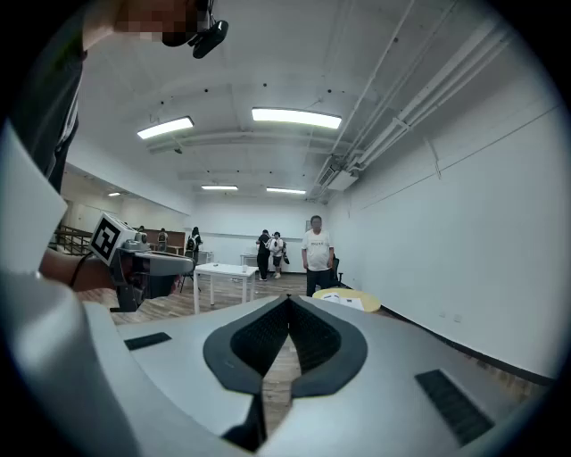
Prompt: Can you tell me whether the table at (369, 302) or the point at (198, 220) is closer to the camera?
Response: The table at (369, 302)

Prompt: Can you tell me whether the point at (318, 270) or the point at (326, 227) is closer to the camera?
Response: The point at (318, 270)

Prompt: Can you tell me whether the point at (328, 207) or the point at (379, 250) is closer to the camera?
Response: The point at (379, 250)

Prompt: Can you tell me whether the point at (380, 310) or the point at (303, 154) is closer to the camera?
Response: The point at (380, 310)

